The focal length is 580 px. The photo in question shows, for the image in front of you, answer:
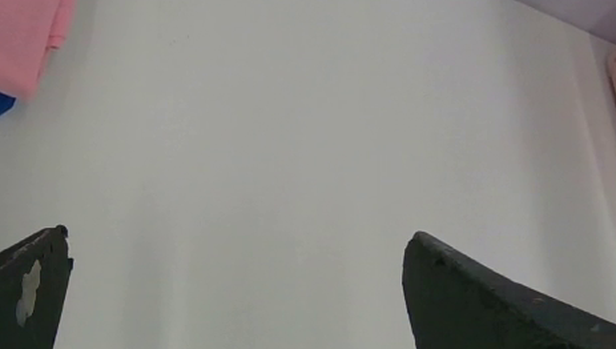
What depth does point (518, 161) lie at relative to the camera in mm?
618

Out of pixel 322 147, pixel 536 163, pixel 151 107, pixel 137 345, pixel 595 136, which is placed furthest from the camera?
pixel 595 136

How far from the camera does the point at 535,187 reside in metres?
0.619

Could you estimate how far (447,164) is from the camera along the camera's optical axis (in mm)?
562

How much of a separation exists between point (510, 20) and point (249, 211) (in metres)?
0.448

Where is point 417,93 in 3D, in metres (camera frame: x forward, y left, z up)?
(0.576, -0.103, 0.078)

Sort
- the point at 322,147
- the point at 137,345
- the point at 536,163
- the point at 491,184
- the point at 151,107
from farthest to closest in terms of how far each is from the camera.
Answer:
the point at 536,163
the point at 491,184
the point at 322,147
the point at 151,107
the point at 137,345

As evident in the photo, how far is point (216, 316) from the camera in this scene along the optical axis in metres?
0.387

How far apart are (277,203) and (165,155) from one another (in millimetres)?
94

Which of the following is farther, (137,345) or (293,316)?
(293,316)

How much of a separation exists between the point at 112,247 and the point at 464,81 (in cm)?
41.2

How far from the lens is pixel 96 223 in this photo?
14.33 inches

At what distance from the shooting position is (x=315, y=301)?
0.432 meters

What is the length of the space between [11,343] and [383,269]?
39.2 centimetres

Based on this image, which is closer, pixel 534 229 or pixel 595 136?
pixel 534 229

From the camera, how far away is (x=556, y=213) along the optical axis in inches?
24.42

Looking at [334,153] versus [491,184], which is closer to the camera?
[334,153]

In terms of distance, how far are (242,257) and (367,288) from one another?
0.359 ft

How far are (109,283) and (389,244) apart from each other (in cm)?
23.4

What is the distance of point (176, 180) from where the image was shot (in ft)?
1.329

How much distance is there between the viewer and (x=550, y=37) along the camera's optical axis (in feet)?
2.435

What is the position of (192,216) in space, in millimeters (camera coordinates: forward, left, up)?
(402, 83, -30)

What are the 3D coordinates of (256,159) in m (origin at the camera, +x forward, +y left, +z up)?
(0.449, 0.042, 0.012)
